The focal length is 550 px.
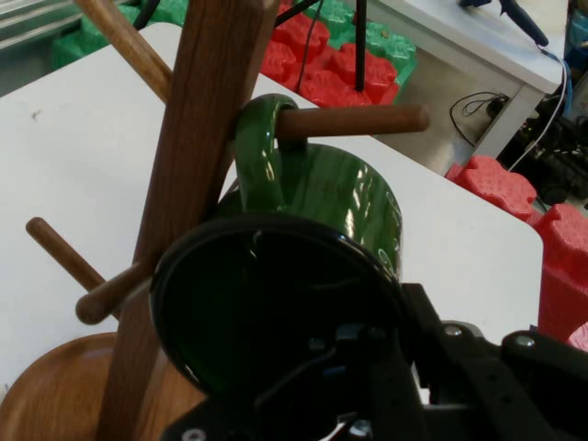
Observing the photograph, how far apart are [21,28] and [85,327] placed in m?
0.543

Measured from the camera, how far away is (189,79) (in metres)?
0.176

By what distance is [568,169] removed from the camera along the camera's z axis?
1.920 m

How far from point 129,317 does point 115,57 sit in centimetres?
50.5

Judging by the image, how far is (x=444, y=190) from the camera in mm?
737

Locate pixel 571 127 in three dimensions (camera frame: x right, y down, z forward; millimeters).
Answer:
(964, -325, 1952)

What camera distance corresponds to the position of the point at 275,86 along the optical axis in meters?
0.783

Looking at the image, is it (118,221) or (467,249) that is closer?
(118,221)

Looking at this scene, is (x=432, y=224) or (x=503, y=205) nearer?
(x=432, y=224)

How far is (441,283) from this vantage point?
60.5 centimetres

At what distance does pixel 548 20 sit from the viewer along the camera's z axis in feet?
4.908

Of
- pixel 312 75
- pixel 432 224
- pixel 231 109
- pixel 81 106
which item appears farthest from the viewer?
pixel 312 75

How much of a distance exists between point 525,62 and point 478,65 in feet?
0.315

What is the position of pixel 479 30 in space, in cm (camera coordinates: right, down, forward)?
(40.7, -42.0, 123.9)

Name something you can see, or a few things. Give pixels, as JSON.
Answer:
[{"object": "green mug", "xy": [349, 197]}]

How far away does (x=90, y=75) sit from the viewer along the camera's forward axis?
643 mm

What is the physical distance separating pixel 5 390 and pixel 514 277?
1.752 ft

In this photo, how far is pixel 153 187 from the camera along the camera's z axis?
205 millimetres
